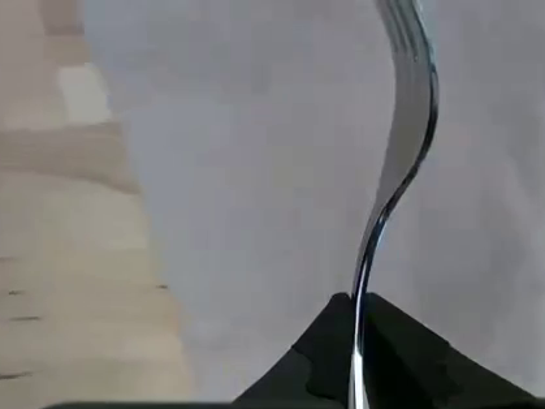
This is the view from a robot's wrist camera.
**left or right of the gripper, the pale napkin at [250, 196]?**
Left.

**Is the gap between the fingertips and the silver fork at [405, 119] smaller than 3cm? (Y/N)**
N.

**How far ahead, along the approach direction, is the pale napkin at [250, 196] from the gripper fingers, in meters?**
0.038m.

